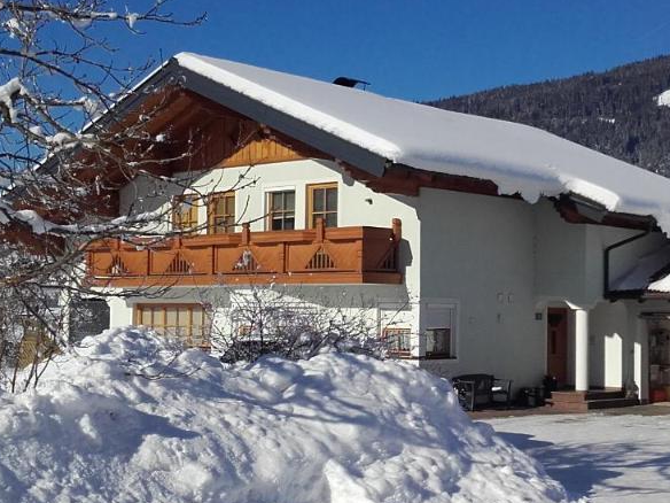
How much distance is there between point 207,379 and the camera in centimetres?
1123

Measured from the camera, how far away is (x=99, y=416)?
954 cm

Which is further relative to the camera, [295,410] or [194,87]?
[194,87]

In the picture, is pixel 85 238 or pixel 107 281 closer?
pixel 85 238

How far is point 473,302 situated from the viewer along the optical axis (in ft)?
83.6

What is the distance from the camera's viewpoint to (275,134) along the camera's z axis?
2607 centimetres

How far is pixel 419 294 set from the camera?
24203 millimetres

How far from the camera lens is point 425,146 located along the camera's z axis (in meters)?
23.8

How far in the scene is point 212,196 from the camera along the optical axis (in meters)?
9.93

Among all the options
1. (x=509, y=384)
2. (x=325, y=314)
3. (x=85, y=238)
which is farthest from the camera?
(x=509, y=384)

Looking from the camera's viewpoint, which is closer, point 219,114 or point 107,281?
point 107,281

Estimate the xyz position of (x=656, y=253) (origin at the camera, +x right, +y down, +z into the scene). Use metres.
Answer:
(8.28, 0.04, 28.24)

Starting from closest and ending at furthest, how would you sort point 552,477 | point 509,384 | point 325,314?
point 552,477 → point 325,314 → point 509,384

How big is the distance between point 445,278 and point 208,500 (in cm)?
1612

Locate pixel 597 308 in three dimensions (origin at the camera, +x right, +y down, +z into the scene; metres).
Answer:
(6.45, 1.40, 27.11)

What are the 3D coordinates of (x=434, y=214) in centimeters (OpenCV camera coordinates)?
(220, -83, 2476)

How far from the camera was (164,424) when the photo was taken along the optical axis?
9.90 meters

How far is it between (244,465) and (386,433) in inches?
72.4

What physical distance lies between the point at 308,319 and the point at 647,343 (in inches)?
440

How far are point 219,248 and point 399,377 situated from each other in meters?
14.7

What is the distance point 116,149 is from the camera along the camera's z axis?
12338 mm

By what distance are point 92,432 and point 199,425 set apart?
1.07 m

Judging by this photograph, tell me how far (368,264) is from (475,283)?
3127 millimetres
